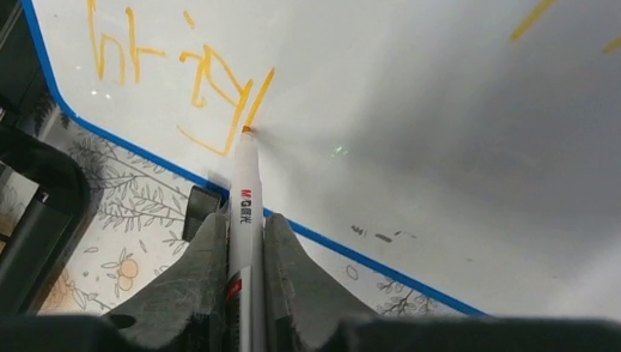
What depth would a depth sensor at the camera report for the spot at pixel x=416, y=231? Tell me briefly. 18.7 cm or so.
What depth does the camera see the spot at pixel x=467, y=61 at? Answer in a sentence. That's 12.9 cm.
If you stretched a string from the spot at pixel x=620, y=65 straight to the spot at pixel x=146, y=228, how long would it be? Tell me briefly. roughly 21.6 cm
